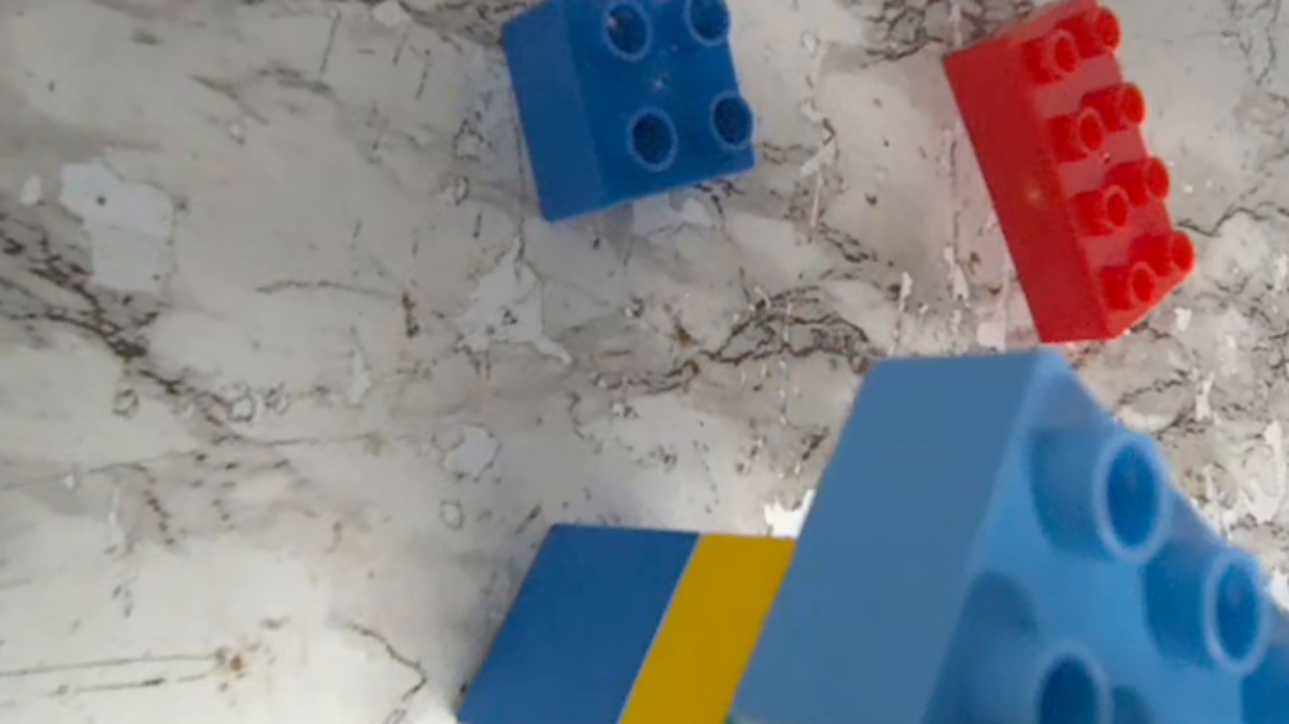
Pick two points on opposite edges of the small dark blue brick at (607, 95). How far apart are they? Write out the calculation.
Physical size: about 3.6 cm
Opposite edges: (520, 115), (733, 67)
Size in the image = sqrt((733 - 520)^2 + (115 - 67)^2) = 218 px
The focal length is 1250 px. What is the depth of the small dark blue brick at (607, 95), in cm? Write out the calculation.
Distance = focal length * physical size / size in the image = 1250 * 3.6 / 218 = 20.6 cm
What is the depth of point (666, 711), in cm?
15.1
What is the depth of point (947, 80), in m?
0.269
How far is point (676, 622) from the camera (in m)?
0.161
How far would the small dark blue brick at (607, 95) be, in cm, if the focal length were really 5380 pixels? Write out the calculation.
Distance = focal length * physical size / size in the image = 5380 * 3.6 / 218 = 88.8 cm
